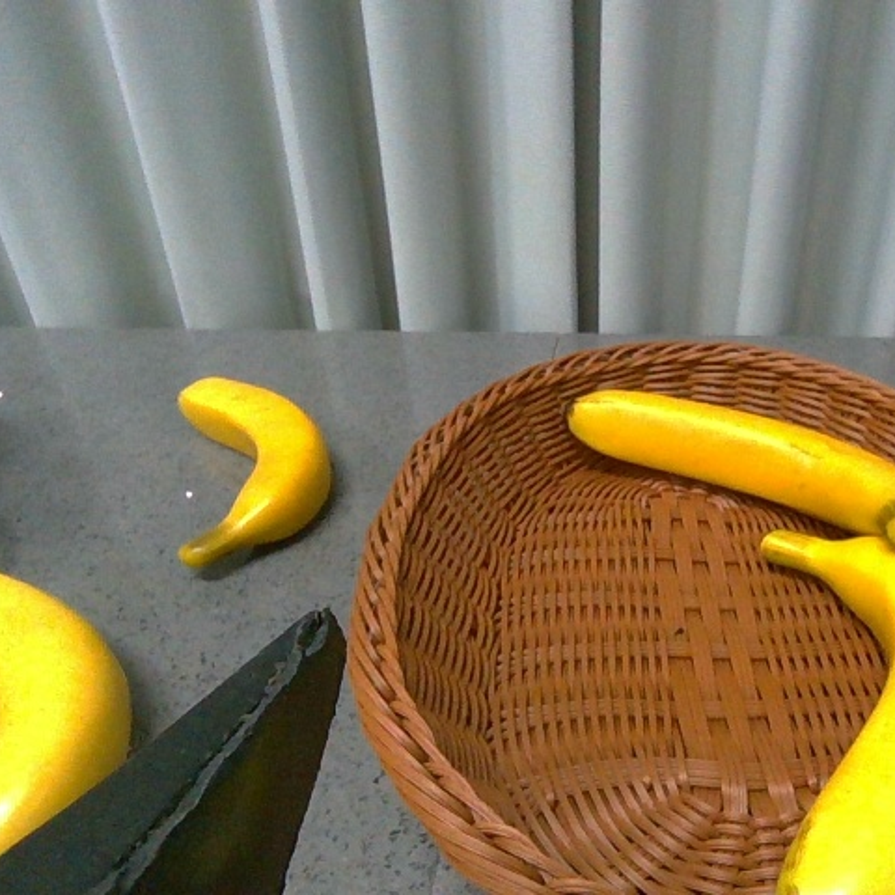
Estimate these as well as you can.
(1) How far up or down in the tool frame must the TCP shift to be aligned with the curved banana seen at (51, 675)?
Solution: 125 mm down
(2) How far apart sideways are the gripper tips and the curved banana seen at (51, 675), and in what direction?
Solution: 186 mm left
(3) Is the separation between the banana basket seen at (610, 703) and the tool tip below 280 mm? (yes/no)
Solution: yes
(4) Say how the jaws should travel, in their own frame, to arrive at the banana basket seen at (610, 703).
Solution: 10 mm right, 148 mm down, 117 mm forward
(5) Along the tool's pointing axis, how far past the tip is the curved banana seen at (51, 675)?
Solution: 107 mm
